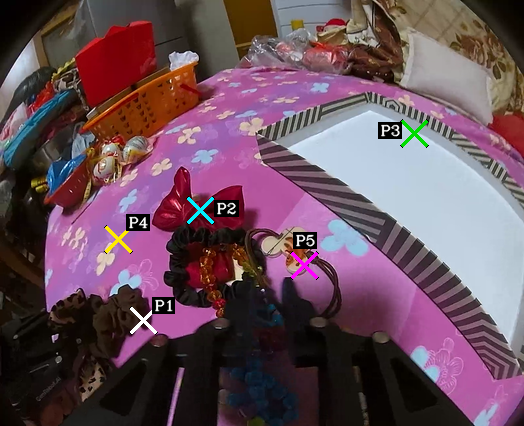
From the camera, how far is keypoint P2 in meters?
The depth is 0.151 metres.
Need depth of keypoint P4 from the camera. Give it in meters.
I'd say 0.190 metres.
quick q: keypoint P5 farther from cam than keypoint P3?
Nope.
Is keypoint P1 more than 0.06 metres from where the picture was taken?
Yep.
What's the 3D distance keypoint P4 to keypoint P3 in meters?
I'd say 0.412 metres.
